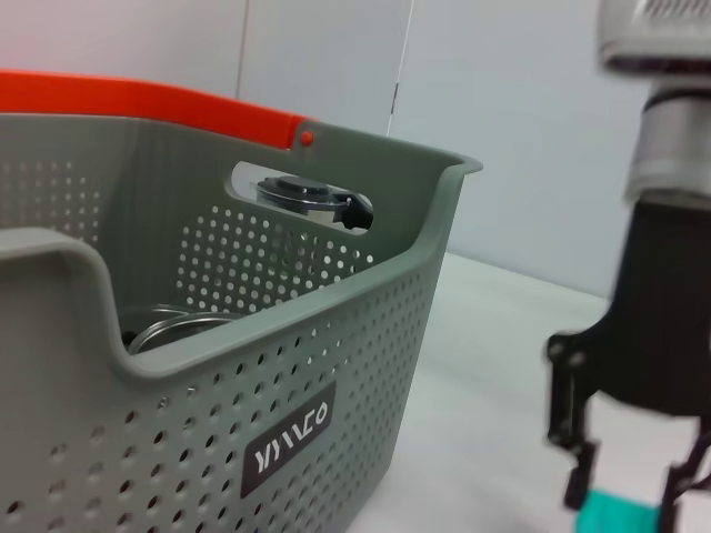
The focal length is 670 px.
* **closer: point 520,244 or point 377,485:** point 377,485
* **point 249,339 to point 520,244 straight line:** 763 millimetres
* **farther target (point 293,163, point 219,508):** point 293,163
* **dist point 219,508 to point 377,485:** 195 millimetres
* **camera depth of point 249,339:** 184 millimetres
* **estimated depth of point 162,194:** 465 millimetres
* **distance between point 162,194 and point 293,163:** 100 millimetres
